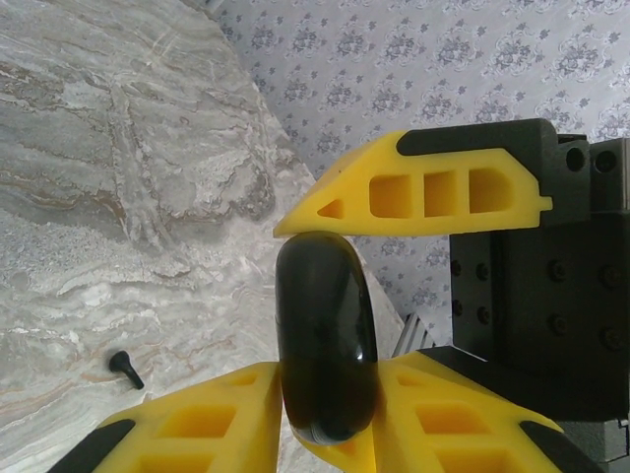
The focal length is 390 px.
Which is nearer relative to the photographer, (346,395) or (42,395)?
(346,395)

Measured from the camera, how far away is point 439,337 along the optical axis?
72.7 centimetres

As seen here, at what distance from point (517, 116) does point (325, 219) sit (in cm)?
60.7

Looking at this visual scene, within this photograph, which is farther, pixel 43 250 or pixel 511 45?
pixel 511 45

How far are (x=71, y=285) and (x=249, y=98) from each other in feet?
1.453

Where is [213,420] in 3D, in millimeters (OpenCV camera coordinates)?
(-19, 34, 71)

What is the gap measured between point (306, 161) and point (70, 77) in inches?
16.71

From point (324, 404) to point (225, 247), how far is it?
0.375 metres

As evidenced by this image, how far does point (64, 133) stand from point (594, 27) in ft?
2.156

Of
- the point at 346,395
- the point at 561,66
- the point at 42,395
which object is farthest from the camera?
the point at 561,66

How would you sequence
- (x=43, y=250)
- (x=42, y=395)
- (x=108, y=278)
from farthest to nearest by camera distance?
(x=108, y=278) > (x=43, y=250) > (x=42, y=395)

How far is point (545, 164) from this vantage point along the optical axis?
8.0cm

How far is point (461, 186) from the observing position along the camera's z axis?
0.089 metres

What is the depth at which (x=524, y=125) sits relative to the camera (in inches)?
3.15

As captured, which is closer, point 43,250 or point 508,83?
point 43,250

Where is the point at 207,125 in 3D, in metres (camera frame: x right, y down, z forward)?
(-0.140, -0.146, 0.508)

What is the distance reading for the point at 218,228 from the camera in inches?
17.28

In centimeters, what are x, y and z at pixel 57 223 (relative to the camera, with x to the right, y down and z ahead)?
(-19.9, -1.0, 29.8)

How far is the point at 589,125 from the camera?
1.788ft

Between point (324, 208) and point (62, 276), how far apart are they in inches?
10.77

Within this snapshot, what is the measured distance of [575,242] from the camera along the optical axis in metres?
0.089

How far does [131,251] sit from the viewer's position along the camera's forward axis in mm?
338

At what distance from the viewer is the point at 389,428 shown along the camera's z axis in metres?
0.067
